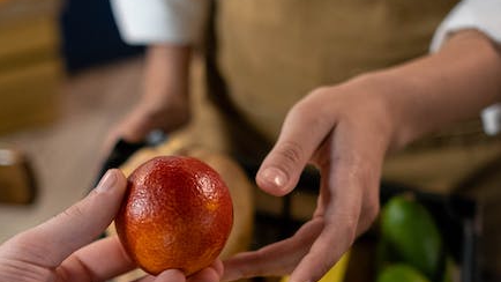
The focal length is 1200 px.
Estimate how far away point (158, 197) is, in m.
0.682
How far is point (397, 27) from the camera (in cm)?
100.5
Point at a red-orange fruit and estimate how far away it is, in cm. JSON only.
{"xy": [174, 215], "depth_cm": 67.7}
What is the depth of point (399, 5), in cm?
99.5
